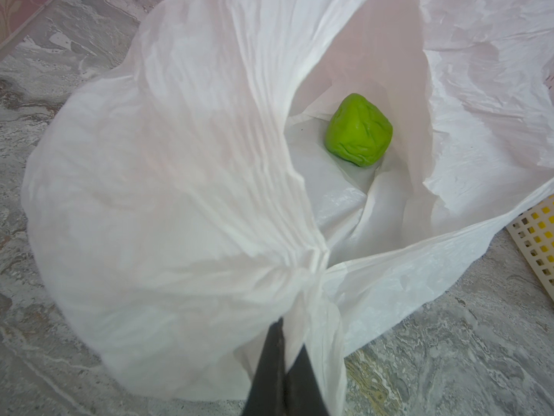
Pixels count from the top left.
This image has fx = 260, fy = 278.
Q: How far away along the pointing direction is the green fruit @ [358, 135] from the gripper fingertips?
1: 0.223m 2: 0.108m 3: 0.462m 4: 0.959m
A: 1
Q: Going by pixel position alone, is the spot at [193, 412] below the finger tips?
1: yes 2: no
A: 1
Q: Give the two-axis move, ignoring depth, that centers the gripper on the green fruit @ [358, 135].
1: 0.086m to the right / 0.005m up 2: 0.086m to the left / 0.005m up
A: 1
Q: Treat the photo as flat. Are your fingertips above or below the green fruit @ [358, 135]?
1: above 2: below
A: 2
